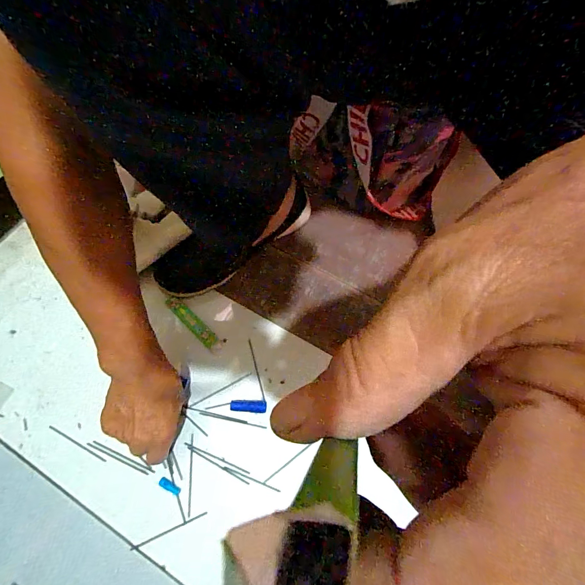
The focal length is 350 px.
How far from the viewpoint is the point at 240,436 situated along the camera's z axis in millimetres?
448

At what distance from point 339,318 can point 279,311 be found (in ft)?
0.296

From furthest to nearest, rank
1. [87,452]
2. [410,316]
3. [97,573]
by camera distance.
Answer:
[87,452] > [97,573] > [410,316]

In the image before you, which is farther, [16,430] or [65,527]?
[16,430]

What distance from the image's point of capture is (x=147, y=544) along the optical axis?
0.397m

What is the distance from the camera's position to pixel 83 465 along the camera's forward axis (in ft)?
1.410

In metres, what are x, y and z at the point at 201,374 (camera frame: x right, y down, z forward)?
(-0.124, 0.112, 0.476)

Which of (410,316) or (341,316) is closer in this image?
(410,316)

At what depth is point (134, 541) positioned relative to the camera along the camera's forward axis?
1.309 feet

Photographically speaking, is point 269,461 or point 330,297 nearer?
point 269,461

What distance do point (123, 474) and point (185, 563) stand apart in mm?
125

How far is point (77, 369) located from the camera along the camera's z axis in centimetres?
48.2

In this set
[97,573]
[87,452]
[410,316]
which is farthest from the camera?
[87,452]

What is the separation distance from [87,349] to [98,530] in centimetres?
22.4

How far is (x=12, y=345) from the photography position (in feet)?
1.618

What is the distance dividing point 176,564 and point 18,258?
49.4 centimetres

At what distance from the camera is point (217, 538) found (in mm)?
399

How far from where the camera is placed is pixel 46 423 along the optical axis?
45.1 centimetres

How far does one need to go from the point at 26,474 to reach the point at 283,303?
15.18 inches

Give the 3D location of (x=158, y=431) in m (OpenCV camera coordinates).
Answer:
(-0.144, 0.149, 0.373)

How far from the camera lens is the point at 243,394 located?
46.6 centimetres

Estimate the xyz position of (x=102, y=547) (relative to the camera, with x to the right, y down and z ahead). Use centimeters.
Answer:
(-21.6, 29.0, 39.5)

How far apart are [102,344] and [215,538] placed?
0.850 feet
